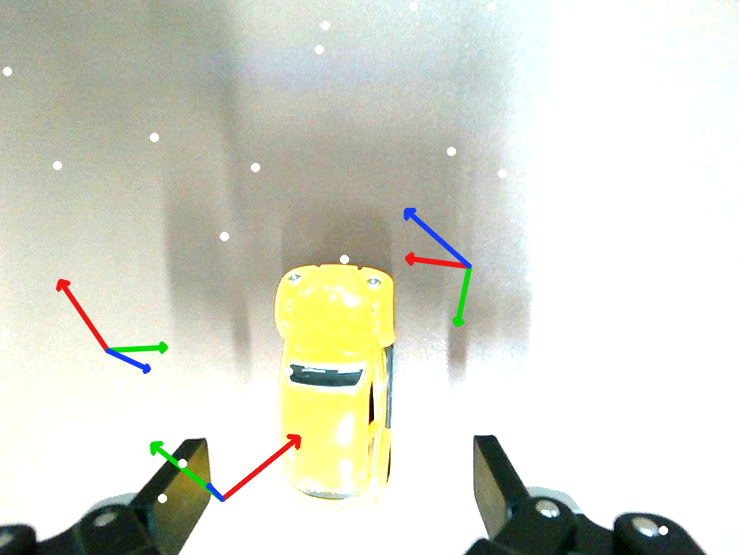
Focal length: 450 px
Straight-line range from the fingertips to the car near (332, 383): 3.5 centimetres.
